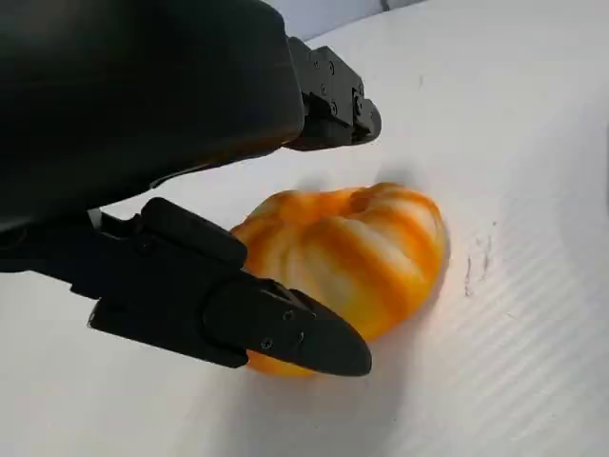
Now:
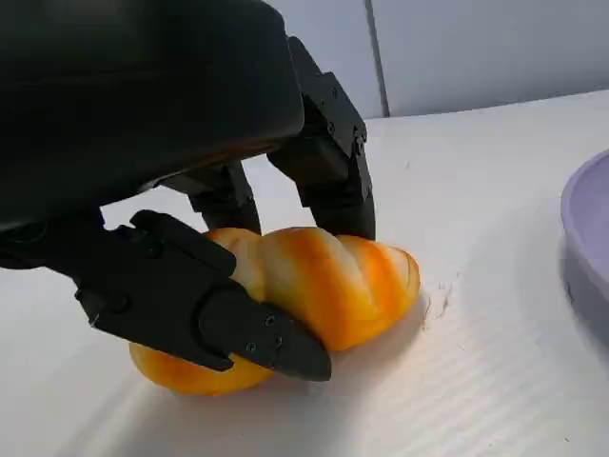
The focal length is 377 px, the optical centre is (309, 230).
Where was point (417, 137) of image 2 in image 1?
[425, 35]
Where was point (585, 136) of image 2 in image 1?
out of view
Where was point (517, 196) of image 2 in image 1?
[552, 104]
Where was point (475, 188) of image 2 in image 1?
[501, 99]
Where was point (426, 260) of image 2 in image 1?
[459, 208]
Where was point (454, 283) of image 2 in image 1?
[492, 234]
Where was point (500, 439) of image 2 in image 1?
[559, 415]
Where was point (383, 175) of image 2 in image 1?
[396, 98]
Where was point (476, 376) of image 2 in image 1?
[527, 346]
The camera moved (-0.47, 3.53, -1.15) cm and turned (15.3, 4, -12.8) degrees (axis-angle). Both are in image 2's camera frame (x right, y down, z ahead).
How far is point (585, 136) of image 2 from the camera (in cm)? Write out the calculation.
Same point in image 1: out of view, so can't triangulate
Depth ~ 26.5 cm
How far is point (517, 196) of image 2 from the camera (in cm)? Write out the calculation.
Same point in image 1: (552, 104)
Lens distortion: small
Without the rotation = (552, 104) rotated by (-15.3, -4, 12.8) degrees = (519, 260)
Disparity in y = 260 - 196 = 64 px
Pixels from centre = 260 - 230 = 30 px
Depth = (focal length * move down - pixels from centre * move ahead) / disparity = (377 * 3.53 - 30 * (-1.15)) / 64 = (1330.81 - (-34.5)) / 64 = 1365.31 / 64 = 21.3 cm
